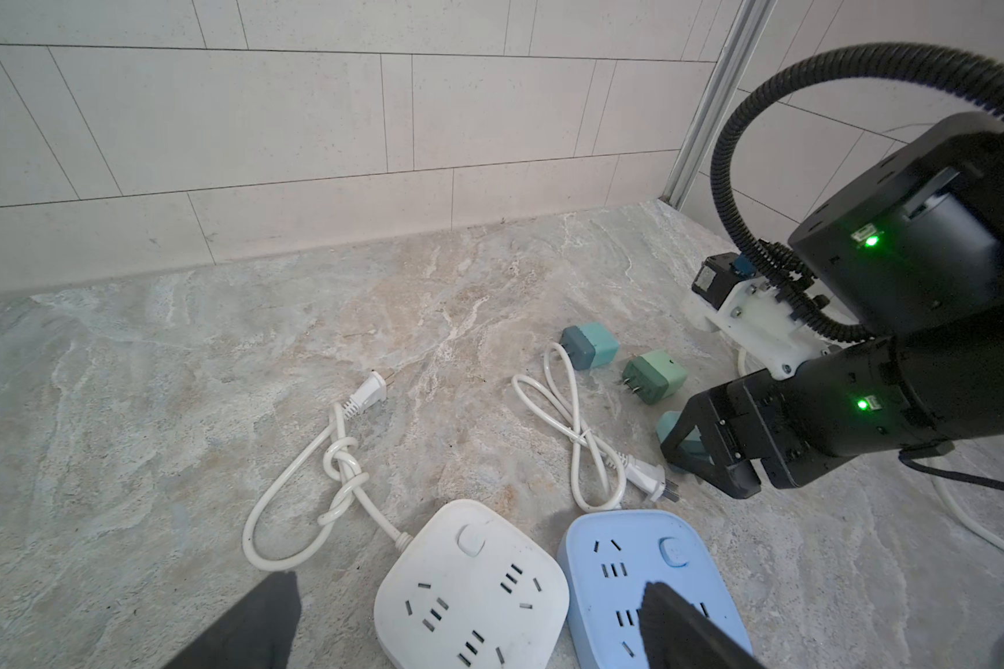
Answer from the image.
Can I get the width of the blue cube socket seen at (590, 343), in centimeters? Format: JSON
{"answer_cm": 5.2}

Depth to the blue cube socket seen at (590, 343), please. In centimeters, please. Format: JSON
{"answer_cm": 39.3}

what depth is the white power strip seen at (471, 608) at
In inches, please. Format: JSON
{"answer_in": 8.7}

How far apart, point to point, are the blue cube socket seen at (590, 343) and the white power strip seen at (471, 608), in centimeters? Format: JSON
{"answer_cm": 26.0}

